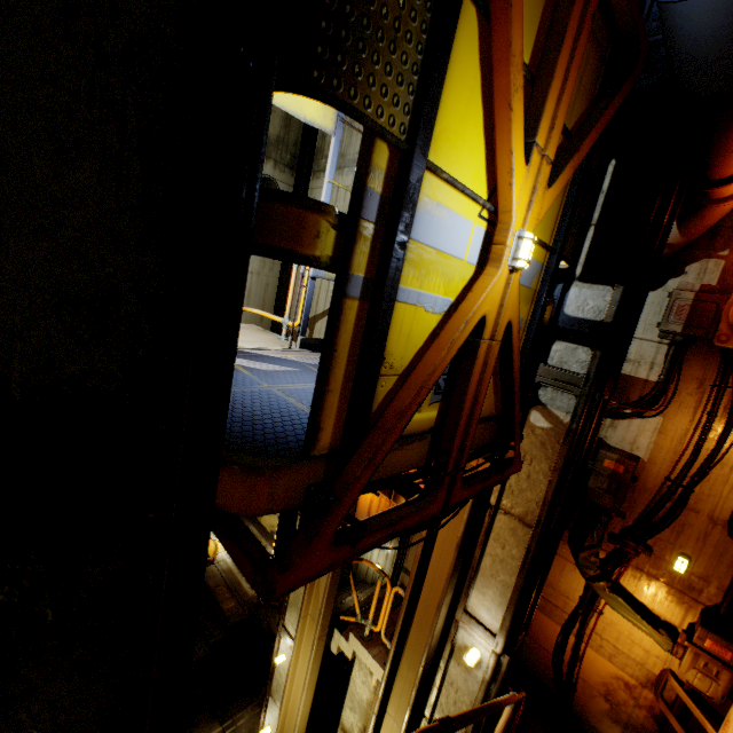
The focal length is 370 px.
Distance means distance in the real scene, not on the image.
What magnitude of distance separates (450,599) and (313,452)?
3.88 meters

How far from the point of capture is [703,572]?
15.7 feet

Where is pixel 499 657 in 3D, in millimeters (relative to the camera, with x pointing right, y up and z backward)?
(1451, -3170, -3986)

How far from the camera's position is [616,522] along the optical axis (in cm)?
544

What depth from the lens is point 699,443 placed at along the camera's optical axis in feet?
15.5

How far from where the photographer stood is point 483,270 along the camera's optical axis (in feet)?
6.65

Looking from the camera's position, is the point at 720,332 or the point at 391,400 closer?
the point at 391,400

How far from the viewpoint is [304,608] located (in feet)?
20.1

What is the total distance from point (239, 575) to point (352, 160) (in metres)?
11.5

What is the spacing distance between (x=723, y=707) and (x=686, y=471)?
2.93m

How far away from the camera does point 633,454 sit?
5.30 metres

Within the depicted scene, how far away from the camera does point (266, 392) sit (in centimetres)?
293

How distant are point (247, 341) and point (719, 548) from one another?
6813 millimetres

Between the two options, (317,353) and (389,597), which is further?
(389,597)

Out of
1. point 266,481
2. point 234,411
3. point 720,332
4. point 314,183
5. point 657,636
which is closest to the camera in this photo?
point 266,481

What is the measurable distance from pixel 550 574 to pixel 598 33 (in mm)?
6884

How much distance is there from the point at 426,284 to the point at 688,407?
5122 millimetres

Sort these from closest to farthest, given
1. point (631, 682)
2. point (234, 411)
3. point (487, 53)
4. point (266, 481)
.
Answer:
point (266, 481) → point (487, 53) → point (234, 411) → point (631, 682)

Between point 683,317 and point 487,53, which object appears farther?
point 683,317

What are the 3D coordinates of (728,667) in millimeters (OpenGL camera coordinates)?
(4238, -3515, -4285)

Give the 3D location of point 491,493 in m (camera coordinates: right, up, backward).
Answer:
(1.37, -1.39, -4.02)

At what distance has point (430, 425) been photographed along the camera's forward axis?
88.2 inches

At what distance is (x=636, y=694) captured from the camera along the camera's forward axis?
207 inches
